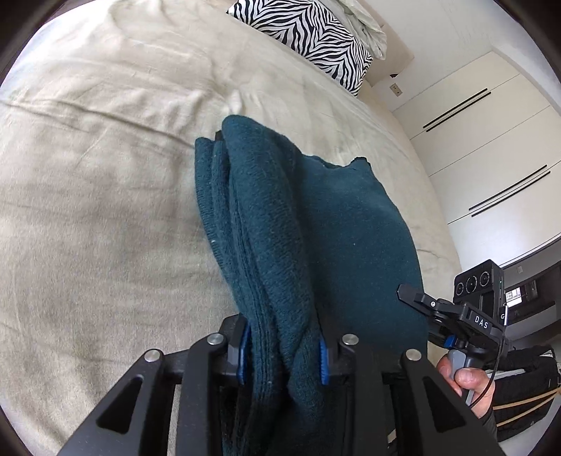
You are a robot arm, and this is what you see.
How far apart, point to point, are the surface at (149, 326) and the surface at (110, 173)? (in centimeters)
8.4 cm
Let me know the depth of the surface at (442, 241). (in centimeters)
57.2 cm
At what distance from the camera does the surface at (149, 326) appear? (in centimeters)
7.9 cm
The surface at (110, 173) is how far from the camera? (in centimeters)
8.6 cm
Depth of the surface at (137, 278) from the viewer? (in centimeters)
8.3 cm
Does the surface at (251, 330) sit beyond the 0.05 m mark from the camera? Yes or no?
yes
